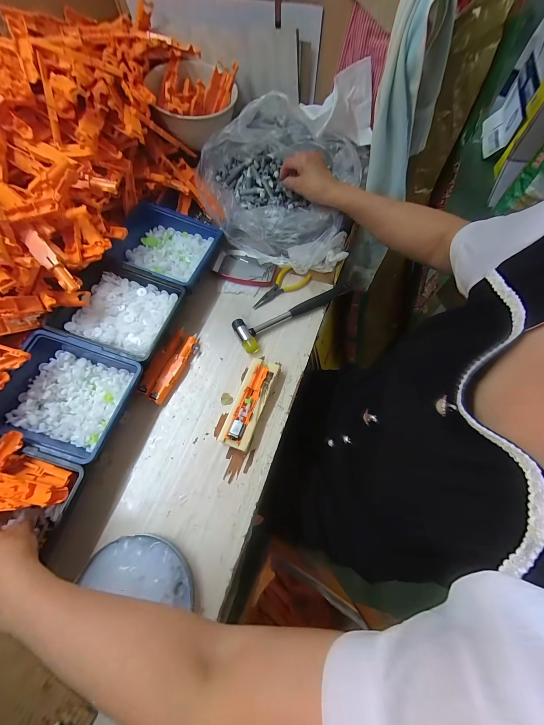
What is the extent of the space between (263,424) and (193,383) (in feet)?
0.440

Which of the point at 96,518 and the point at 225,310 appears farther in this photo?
the point at 225,310

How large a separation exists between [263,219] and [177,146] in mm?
242

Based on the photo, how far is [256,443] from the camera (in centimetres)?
38.8

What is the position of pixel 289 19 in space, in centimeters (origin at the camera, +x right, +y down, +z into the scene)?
(2.8, -54.0, 41.1)

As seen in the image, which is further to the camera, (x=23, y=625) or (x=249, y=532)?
(x=249, y=532)

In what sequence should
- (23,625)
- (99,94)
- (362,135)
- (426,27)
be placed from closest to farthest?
1. (23,625)
2. (426,27)
3. (99,94)
4. (362,135)

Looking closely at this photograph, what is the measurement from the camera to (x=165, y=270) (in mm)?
495

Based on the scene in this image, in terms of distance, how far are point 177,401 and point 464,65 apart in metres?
0.724

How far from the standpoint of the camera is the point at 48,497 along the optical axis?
298 mm

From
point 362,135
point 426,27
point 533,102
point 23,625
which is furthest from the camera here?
point 533,102

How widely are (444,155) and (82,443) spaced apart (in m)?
0.836

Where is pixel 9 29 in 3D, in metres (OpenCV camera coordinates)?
(-0.398, -0.505, 0.396)

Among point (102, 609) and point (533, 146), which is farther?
point (533, 146)

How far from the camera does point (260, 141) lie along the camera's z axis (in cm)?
49.4

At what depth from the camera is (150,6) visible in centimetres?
44.7

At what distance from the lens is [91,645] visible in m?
0.193

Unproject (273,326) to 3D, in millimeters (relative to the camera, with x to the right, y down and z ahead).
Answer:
(2, -64, 457)

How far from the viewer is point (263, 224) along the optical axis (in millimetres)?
452

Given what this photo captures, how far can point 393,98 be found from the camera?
0.370 meters

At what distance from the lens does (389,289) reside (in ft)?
3.191

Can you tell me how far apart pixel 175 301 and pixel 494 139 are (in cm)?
238.9

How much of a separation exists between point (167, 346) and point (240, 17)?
0.541m
